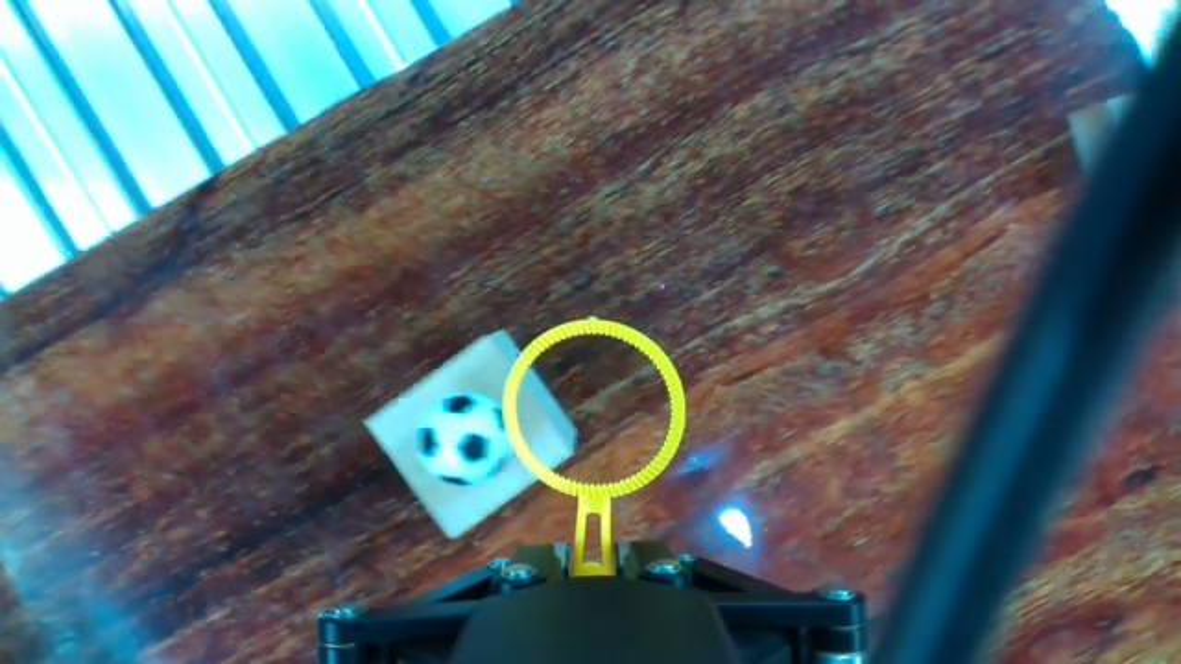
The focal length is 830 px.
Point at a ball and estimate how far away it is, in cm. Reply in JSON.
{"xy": [462, 439], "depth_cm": 30.2}
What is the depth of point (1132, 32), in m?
0.387
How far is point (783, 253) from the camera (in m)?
0.393
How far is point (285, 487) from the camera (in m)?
0.397
